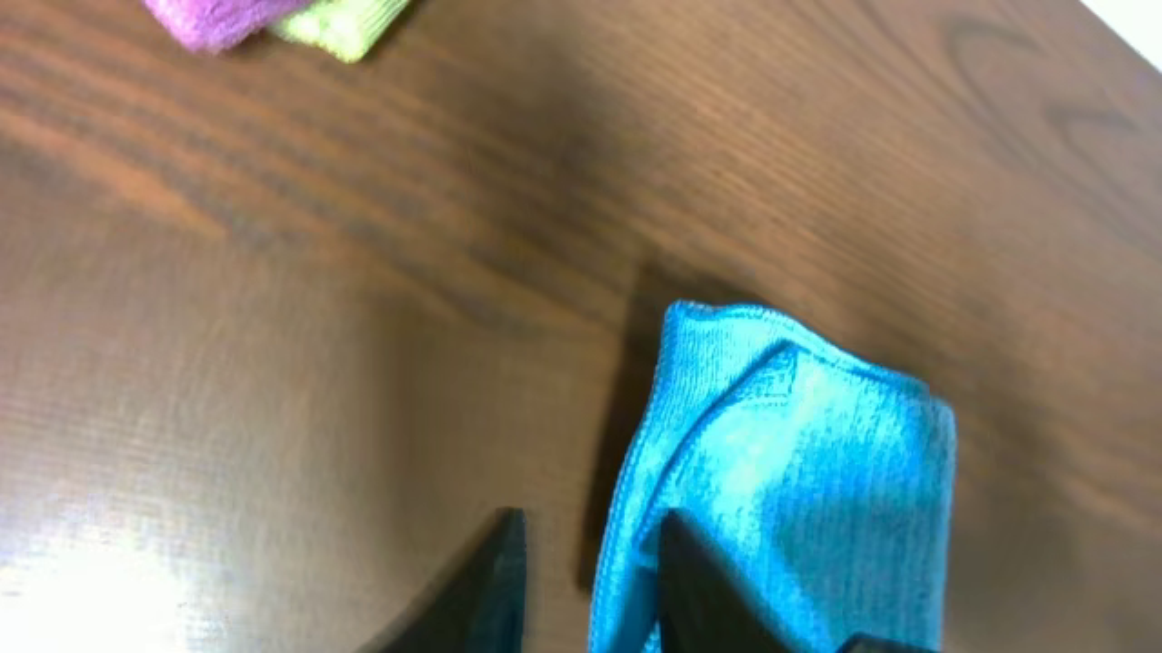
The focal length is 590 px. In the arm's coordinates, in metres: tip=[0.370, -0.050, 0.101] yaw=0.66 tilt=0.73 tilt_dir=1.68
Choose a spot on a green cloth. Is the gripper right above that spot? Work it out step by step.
Green cloth: pixel (340, 26)
Where the gripper would land: (436, 473)
Error right in the picture ≈ -0.041 m
Error up in the picture ≈ 0.134 m
Picture right, in the arm's axes = (cos(yaw), sin(yaw)) = (cos(0.66), sin(0.66)) = (0.790, 0.613)
Picture up, in the arm's axes = (-sin(yaw), cos(yaw)) = (-0.613, 0.790)
Move = error right * picture right + error up * picture up = -0.041 * (0.790, 0.613) + 0.134 * (-0.613, 0.790) = (-0.115, 0.081) m
New position = tip + move = (0.370, -0.050) + (-0.115, 0.081) = (0.255, 0.031) m
Length of the move = sqrt((-0.115)^2 + 0.081^2) = 0.141 m
Lined up (within 0.02 m)? 0.141 >= 0.02, so no
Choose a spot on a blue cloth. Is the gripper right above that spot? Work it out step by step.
Blue cloth: pixel (796, 441)
Where the gripper would land: (436, 473)
Error right in the picture ≈ 0.131 m
Error up in the picture ≈ 0.010 m
Picture right, in the arm's axes = (cos(yaw), sin(yaw)) = (cos(0.66), sin(0.66)) = (0.790, 0.613)
Picture up, in the arm's axes = (-sin(yaw), cos(yaw)) = (-0.613, 0.790)
Move = error right * picture right + error up * picture up = 0.131 * (0.790, 0.613) + 0.010 * (-0.613, 0.790) = (0.097, 0.088) m
New position = tip + move = (0.370, -0.050) + (0.097, 0.088) = (0.467, 0.038) m
Length of the move = sqrt(0.097^2 + 0.088^2) = 0.131 m
Lined up (within 0.02 m)? 0.131 >= 0.02, so no
